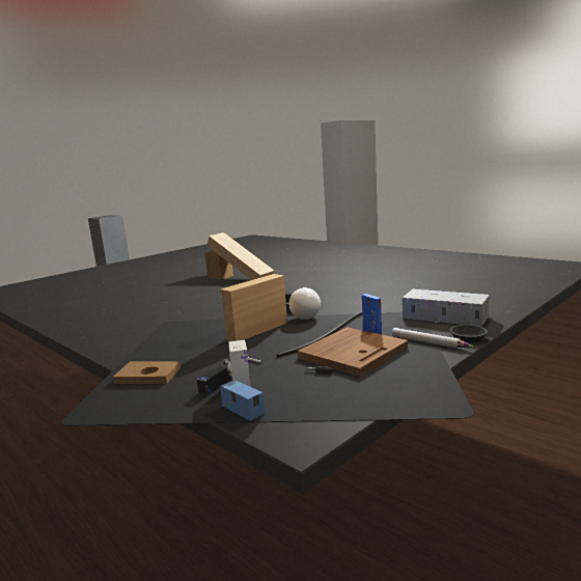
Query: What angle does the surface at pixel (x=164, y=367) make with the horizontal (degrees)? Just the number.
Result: 0
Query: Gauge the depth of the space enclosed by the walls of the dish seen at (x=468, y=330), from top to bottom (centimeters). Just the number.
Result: 1.2
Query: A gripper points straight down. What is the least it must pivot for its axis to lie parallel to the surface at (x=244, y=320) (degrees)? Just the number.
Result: 0
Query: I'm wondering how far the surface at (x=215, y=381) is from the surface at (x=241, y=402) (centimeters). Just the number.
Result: 10.6
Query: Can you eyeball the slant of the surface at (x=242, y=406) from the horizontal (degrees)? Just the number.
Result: 90
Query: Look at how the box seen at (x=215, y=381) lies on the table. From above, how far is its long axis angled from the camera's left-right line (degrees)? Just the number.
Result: 59
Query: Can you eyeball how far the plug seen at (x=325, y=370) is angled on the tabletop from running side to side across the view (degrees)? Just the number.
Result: 20
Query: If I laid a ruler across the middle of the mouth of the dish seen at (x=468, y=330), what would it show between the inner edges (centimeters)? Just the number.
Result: 5.6
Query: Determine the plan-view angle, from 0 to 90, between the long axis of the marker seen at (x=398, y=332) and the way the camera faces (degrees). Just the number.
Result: 50
